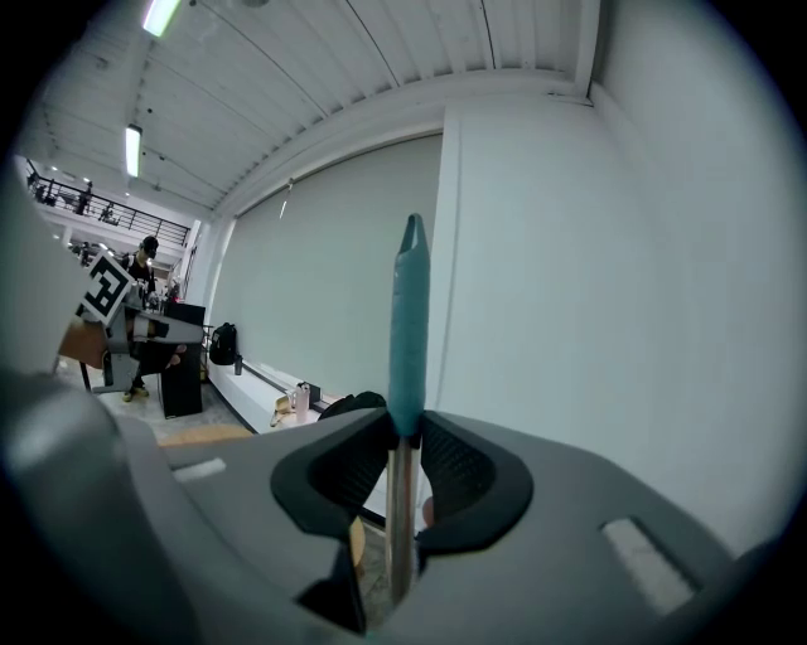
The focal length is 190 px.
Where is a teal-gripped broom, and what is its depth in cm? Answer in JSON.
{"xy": [407, 315], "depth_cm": 9.5}
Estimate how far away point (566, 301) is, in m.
0.564
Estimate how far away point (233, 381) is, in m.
1.409
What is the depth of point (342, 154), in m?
1.337
